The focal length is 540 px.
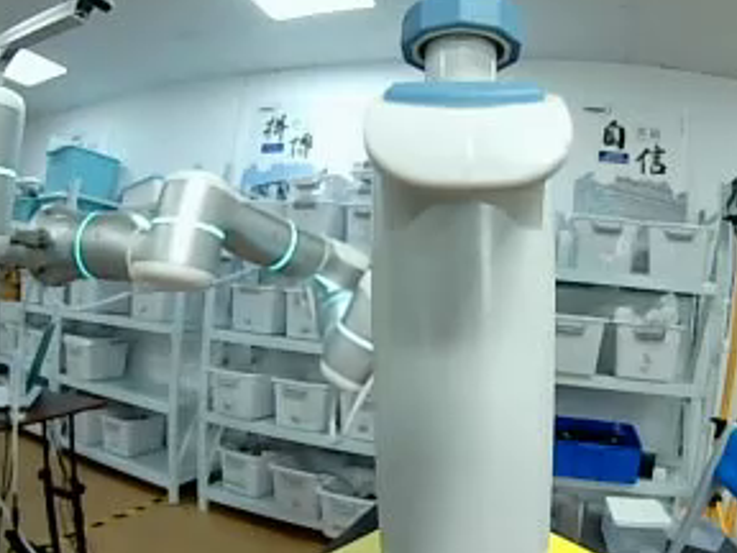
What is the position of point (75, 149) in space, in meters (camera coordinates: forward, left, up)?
(3.190, 1.995, 0.882)

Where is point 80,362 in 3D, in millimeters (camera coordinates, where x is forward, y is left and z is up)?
(3029, 1836, -474)

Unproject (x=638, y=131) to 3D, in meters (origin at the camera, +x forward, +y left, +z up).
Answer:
(2.512, -1.375, 0.798)

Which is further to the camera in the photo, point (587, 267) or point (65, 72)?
point (65, 72)

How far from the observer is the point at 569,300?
7.881 ft

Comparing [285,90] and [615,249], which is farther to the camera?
[285,90]

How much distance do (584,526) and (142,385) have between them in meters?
3.014

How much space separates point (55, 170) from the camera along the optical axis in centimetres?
327.1

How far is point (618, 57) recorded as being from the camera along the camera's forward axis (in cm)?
254.0

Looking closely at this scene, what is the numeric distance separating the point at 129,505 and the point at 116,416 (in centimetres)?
67.4

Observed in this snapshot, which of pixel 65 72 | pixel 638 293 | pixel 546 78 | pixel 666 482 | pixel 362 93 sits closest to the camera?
pixel 666 482

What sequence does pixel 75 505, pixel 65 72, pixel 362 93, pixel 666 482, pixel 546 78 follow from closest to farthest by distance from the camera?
pixel 75 505, pixel 666 482, pixel 546 78, pixel 362 93, pixel 65 72

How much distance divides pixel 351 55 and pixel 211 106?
1073 mm

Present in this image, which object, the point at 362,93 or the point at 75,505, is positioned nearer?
the point at 75,505

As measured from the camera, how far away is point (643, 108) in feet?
8.247

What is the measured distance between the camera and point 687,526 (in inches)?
21.21

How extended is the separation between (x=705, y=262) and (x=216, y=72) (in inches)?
126.17

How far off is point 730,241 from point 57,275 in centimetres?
226.5

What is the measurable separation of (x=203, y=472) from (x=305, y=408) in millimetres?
764

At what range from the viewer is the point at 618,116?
255.8 cm

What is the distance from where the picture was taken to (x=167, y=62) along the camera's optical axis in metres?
3.329

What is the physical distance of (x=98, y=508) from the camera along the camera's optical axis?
7.892ft

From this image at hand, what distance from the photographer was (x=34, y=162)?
4.304 metres
